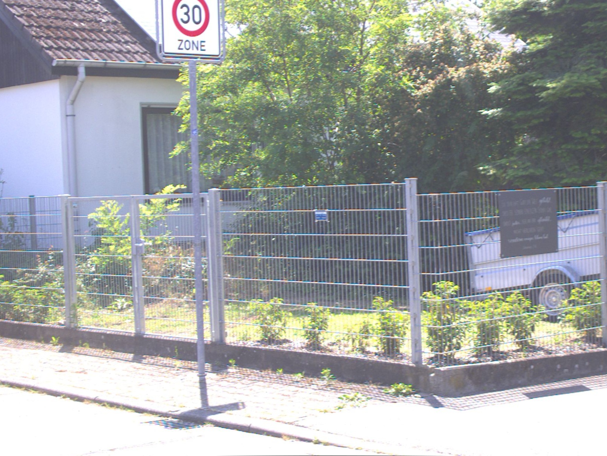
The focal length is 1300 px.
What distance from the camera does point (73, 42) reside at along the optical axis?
19.5 meters

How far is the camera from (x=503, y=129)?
57.2ft

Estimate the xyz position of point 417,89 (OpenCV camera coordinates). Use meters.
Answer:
(1.51, -1.82, 17.22)

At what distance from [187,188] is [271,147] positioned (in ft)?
11.3

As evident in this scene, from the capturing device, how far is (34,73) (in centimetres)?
2021

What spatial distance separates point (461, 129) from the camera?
18.1 metres

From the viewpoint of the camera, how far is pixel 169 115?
20738 mm

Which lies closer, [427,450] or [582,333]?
[427,450]

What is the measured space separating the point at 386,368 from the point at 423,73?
8133mm

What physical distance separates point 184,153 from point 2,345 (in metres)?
7.18

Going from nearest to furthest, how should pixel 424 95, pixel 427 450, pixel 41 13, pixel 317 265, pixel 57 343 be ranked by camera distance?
1. pixel 427 450
2. pixel 57 343
3. pixel 424 95
4. pixel 317 265
5. pixel 41 13

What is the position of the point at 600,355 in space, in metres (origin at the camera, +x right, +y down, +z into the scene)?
(2.51, 1.07, 10.97)

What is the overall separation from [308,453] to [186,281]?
8734mm

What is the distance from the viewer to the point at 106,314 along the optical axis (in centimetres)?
1593

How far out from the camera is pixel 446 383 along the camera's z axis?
31.9 feet

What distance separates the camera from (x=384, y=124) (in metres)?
17.9

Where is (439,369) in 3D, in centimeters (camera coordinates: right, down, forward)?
(106, 109, 1008)

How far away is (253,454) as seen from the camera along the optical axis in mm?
8301

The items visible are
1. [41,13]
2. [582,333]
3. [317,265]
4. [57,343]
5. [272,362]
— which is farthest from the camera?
[41,13]

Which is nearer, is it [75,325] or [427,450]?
[427,450]

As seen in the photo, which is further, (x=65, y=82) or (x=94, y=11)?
(x=94, y=11)

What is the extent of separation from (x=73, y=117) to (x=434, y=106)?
18.2ft

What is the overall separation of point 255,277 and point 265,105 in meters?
2.31
